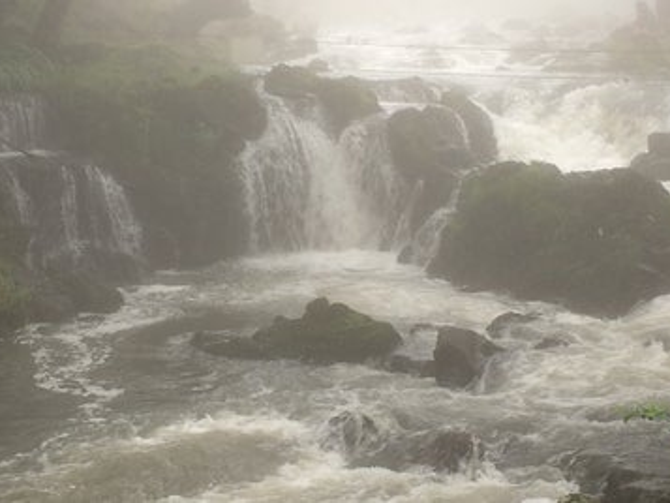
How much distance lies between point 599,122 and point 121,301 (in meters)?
21.6

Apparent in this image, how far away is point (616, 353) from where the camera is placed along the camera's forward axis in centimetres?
1946

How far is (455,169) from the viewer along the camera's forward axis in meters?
30.2

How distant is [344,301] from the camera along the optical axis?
24563mm

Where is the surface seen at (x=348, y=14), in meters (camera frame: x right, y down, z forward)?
(0.93, -16.65, 72.93)

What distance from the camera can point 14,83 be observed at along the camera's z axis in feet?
89.7

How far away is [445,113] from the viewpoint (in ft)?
108

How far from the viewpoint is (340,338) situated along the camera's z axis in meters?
19.6

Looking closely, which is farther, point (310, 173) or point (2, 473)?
point (310, 173)

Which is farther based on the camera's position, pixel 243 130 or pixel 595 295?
pixel 243 130

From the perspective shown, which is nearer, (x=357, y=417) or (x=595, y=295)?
(x=357, y=417)

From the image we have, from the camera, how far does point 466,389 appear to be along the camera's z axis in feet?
58.1

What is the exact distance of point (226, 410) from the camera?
54.9ft

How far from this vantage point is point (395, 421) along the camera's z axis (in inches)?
615

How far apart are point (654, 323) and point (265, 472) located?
10361 millimetres

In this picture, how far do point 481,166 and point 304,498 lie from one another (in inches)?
752

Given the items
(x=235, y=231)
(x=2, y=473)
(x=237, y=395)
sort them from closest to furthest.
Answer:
(x=2, y=473), (x=237, y=395), (x=235, y=231)

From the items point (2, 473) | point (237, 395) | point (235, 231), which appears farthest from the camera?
point (235, 231)

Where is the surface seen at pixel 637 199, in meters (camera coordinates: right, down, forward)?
(7.28, -1.24, 24.91)

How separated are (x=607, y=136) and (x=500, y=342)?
19886mm

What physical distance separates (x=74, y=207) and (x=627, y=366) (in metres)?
14.4

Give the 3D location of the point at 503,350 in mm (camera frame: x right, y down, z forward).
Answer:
(3164, 1845, 19409)

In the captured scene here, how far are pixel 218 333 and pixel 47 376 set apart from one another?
3813 mm
